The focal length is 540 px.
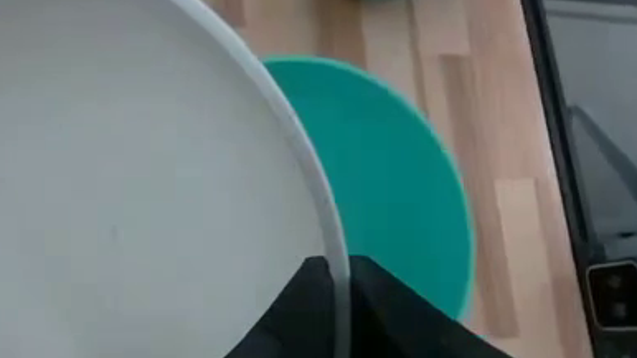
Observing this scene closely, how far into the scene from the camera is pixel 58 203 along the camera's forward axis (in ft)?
0.437

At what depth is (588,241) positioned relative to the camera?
0.400 metres

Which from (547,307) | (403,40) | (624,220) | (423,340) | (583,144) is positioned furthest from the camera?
(583,144)

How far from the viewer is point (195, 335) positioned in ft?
0.433

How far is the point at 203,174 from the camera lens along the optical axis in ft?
0.407

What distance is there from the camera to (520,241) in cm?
39.0

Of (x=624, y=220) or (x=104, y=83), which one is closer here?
(x=104, y=83)

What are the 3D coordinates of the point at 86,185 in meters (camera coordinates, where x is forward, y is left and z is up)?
(0.131, 0.059, -0.002)

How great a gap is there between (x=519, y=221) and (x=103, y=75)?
34.1 centimetres

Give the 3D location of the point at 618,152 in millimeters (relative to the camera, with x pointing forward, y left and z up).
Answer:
(1482, -804, 70)

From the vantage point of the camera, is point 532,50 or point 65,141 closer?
point 65,141

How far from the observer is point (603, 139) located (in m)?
1.485

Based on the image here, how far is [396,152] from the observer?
25.8 centimetres

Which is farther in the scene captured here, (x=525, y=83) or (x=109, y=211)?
(x=525, y=83)

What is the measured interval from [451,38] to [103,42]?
14.05 inches

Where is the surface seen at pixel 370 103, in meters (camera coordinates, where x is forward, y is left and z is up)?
(0.247, -0.023, 0.035)

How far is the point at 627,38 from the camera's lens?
5.376 ft

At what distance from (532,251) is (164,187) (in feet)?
1.072

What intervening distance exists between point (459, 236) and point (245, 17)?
23.4 centimetres

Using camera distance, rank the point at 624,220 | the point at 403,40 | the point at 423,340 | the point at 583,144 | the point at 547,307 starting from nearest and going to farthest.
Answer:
the point at 423,340 → the point at 547,307 → the point at 403,40 → the point at 624,220 → the point at 583,144

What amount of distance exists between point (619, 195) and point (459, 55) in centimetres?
123.7

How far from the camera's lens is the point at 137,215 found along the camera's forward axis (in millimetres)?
132
